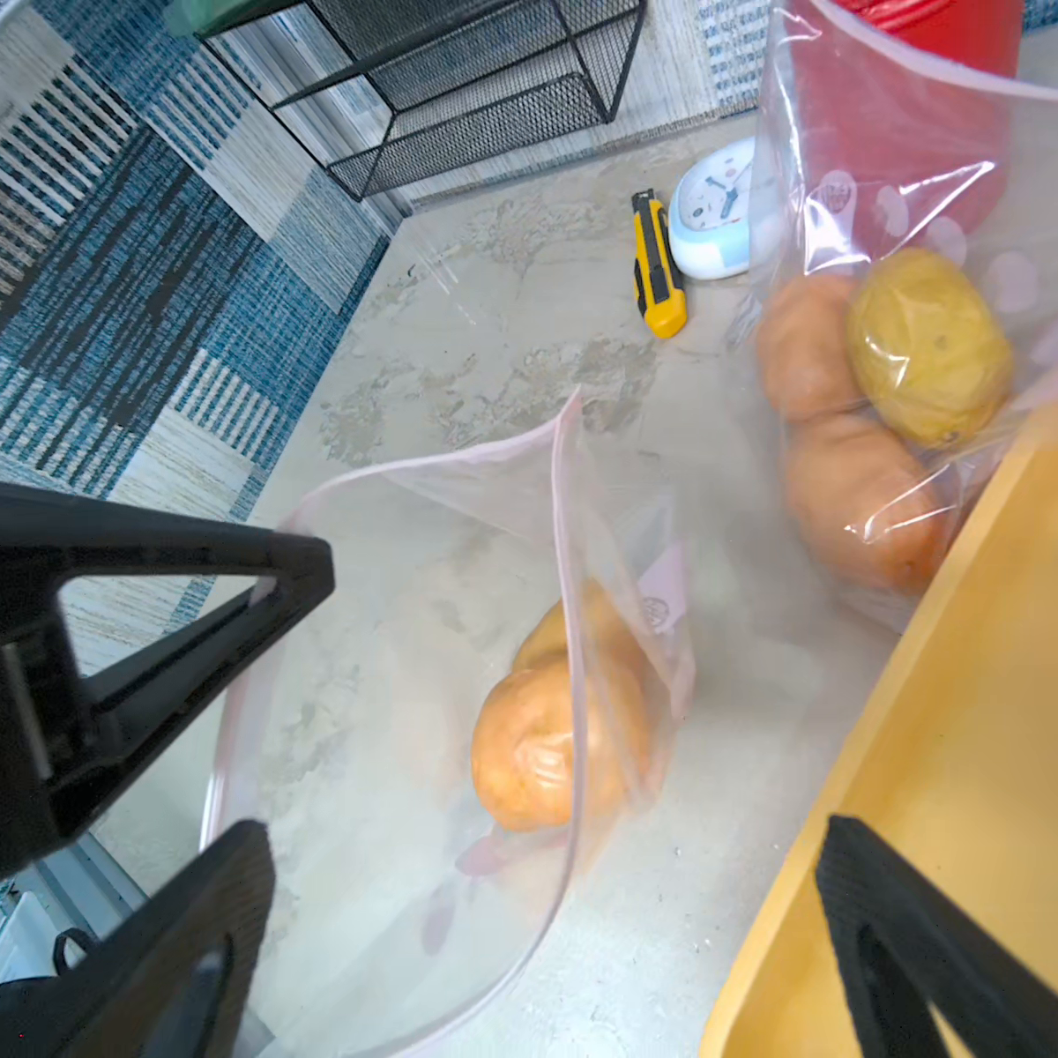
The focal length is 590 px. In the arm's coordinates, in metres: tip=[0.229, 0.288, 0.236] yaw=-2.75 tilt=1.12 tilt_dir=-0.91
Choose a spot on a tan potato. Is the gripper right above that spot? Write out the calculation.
Tan potato: pixel (868, 512)
Going straight down, the gripper lands at: (760, 911)
Error right in the picture ≈ 0.072 m
Error up in the picture ≈ 0.137 m
Picture right, in the arm's axes = (cos(yaw), sin(yaw)) = (cos(-2.75), sin(-2.75)) = (-0.924, -0.382)
Picture up, in the arm's axes = (-sin(yaw), cos(yaw)) = (0.382, -0.924)
Move = error right × picture right + error up × picture up = 0.072 × (-0.924, -0.382) + 0.137 × (0.382, -0.924) = (-0.014, -0.154) m
Goal = tip + move = (0.229, 0.288) + (-0.014, -0.154) = (0.215, 0.134) m
Distance to move = √((-0.014)² + (-0.154)²) = 0.155 m
Lined up (within 0.02 m)? 0.155 ≥ 0.02, so no
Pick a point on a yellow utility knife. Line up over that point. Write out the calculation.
Yellow utility knife: pixel (663, 310)
Going straight down, the gripper lands at: (760, 911)
Error right in the picture ≈ -0.011 m
Error up in the picture ≈ 0.358 m
Picture right, in the arm's axes = (cos(yaw), sin(yaw)) = (cos(-2.75), sin(-2.75)) = (-0.924, -0.382)
Picture up, in the arm's axes = (-sin(yaw), cos(yaw)) = (0.382, -0.924)
Move = error right × picture right + error up × picture up = -0.011 × (-0.924, -0.382) + 0.358 × (0.382, -0.924) = (0.147, -0.327) m
Goal = tip + move = (0.229, 0.288) + (0.147, -0.327) = (0.376, -0.039) m
Distance to move = √(0.147² + (-0.327)²) = 0.359 m
Lined up before the move (within 0.02 m)? 0.359 ≥ 0.02, so no
